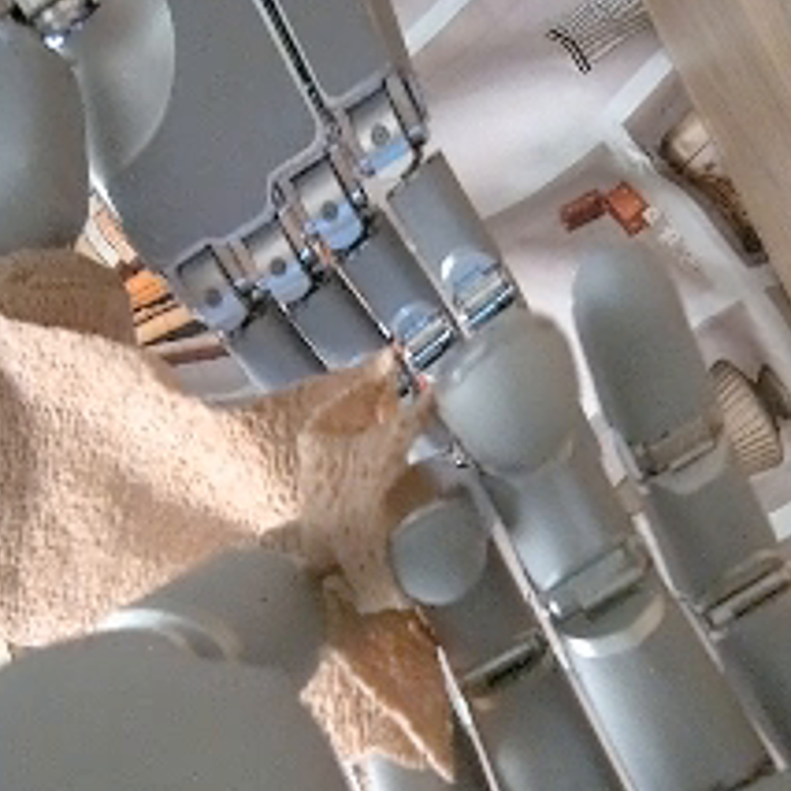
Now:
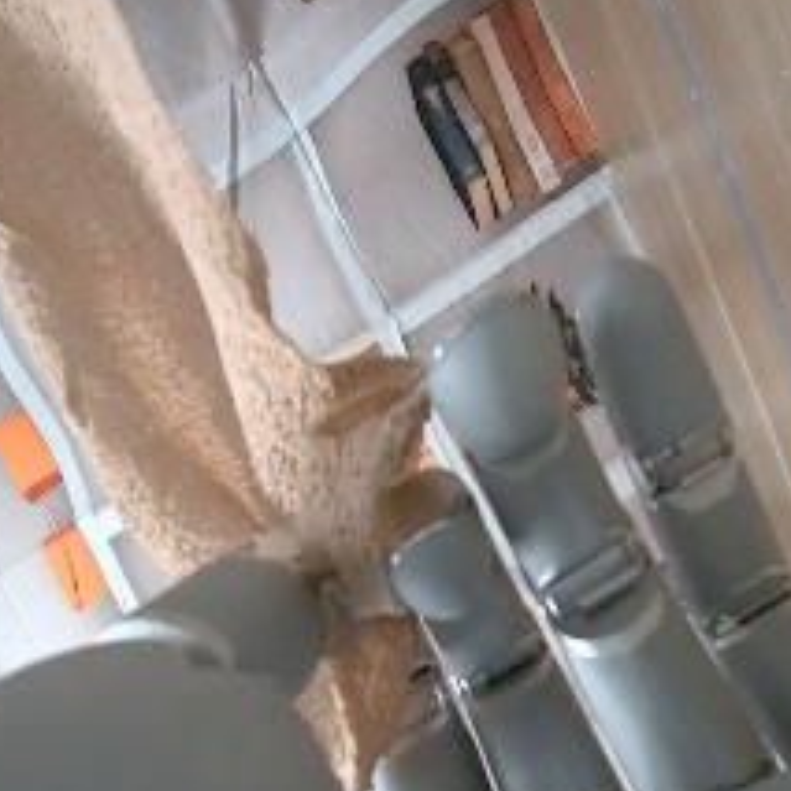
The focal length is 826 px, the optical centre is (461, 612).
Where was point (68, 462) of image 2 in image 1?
out of view
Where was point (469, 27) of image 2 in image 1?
out of view
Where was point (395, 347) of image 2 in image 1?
out of view
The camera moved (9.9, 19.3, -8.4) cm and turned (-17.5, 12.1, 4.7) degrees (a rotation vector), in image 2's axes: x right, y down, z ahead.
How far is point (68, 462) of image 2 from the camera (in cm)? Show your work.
In image 1: out of view, so can't triangulate
Depth ≈ 70.5 cm
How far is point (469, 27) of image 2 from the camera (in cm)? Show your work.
In image 1: out of view, so can't triangulate
Depth ≈ 61.4 cm
